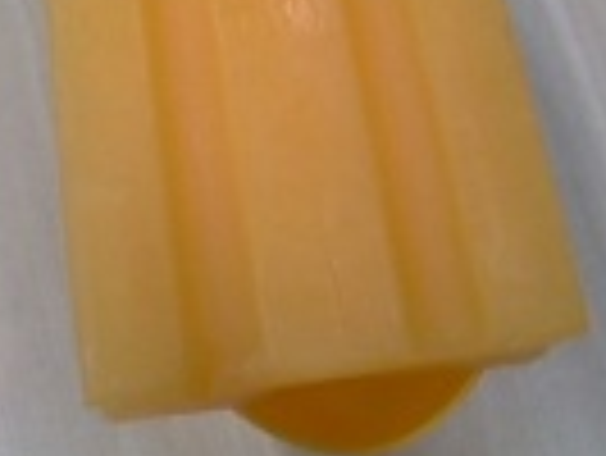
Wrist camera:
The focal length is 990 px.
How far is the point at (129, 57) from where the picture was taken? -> Somewhere near 14.8 cm.
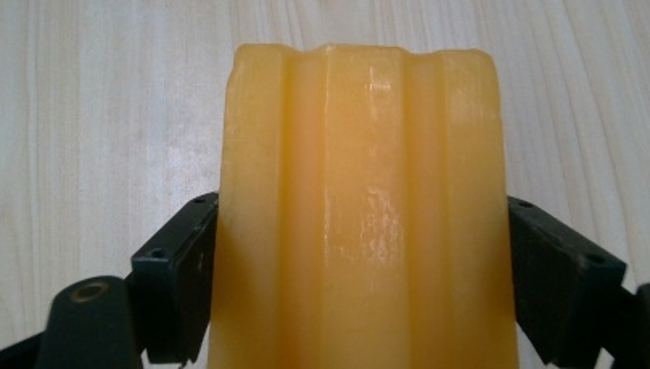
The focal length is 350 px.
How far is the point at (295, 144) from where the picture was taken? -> Somewhere near 7.7 cm.
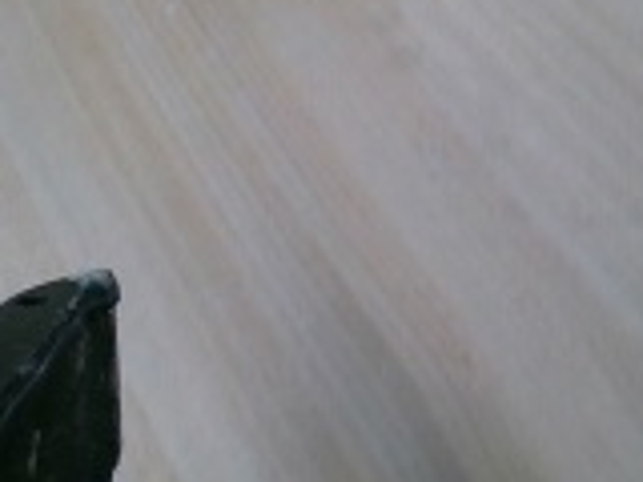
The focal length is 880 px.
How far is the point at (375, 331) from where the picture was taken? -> Somewhere near 16.0 cm.
